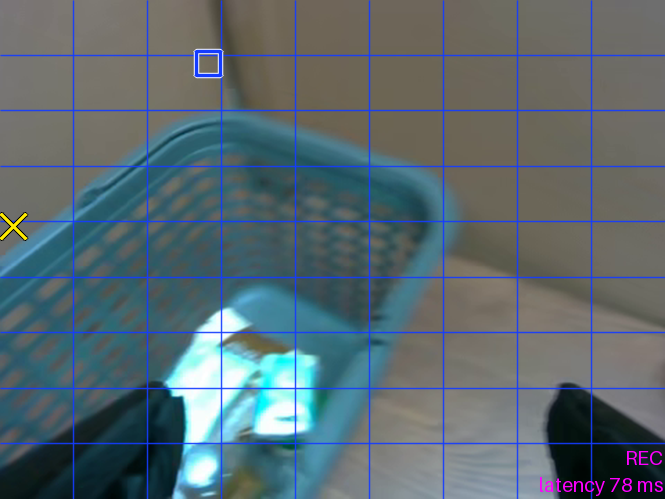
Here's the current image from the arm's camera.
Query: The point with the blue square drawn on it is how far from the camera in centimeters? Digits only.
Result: 71.1
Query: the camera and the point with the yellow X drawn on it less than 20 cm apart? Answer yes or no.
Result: No
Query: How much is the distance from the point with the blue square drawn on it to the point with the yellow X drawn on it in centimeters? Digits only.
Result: 36.5
